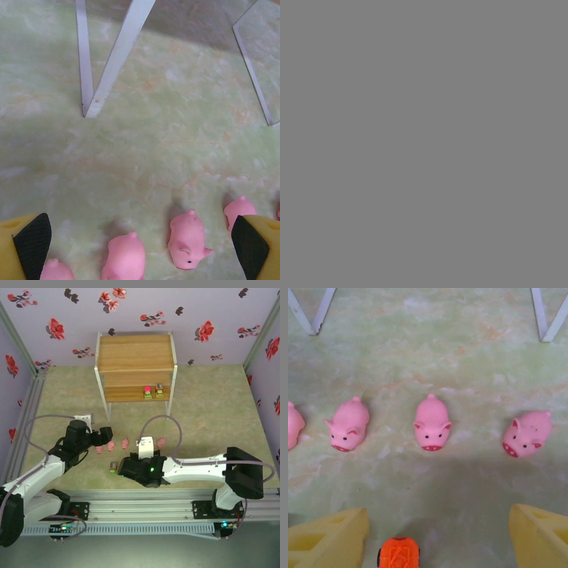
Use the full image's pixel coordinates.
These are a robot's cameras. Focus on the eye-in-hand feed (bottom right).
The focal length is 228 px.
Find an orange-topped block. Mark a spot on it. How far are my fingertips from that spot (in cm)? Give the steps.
Where the fingertips would meet: at (438, 517), depth ≈ 9.3 cm
Orange-topped block: at (398, 553), depth ≈ 14.3 cm
Ahead = object depth − fingertip depth = 14.3 − 9.3 = 5.0 cm
Right of the fingertips ≈ -2.5 cm
Down from the fingertips ≈ 4.3 cm
Distance = √(ahead² + right² + down²) = √(5.0² + (-2.5)² + 4.3²) = 7.1 cm
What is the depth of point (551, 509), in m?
0.190
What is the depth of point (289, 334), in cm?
27.5
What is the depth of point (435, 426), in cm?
19.4
